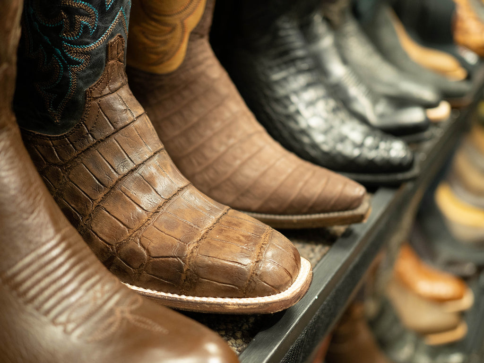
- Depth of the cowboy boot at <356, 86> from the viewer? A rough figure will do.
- 0.75 metres
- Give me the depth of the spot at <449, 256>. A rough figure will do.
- 1.12 metres
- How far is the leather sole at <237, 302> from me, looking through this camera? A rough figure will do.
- 0.46 metres
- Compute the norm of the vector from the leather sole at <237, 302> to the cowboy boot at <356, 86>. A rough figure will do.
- 0.37 metres
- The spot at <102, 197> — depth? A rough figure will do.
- 0.47 metres
